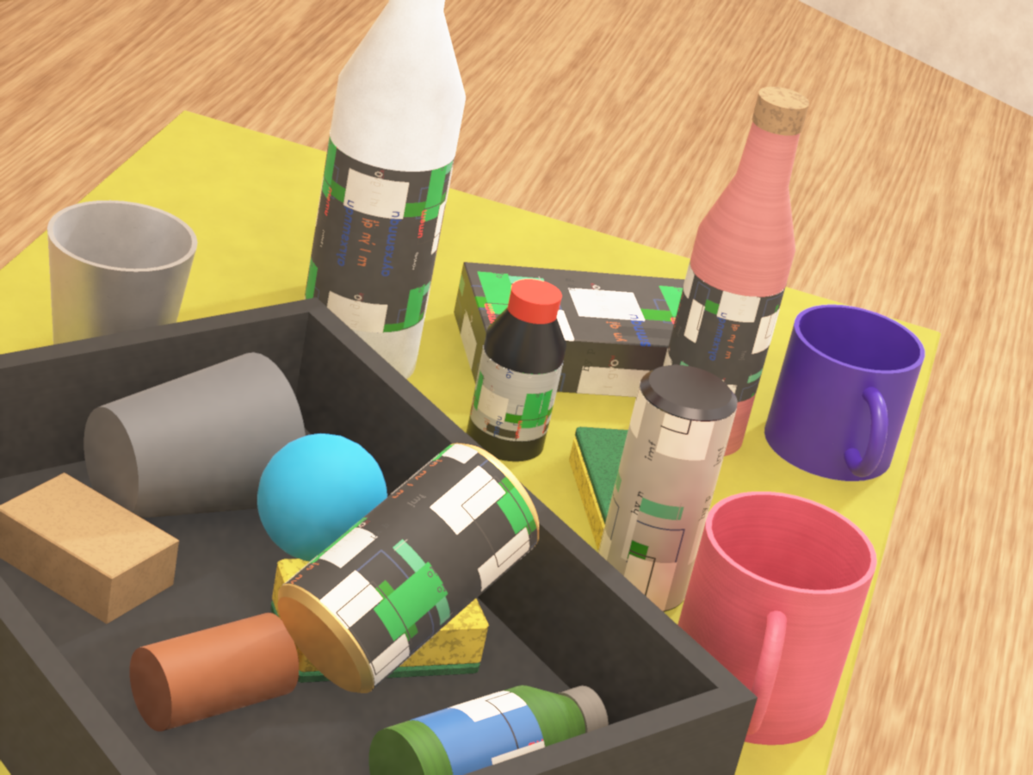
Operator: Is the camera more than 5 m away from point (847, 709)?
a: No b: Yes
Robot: a
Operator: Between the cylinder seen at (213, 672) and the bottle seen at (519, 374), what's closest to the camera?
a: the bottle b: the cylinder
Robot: b
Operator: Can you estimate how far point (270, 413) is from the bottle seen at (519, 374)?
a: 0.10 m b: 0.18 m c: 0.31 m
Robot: b
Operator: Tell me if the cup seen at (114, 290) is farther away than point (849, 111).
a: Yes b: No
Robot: b
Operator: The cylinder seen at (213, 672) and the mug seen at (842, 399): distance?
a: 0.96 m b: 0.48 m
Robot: b
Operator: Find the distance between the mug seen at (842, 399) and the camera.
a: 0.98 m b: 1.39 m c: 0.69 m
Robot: b
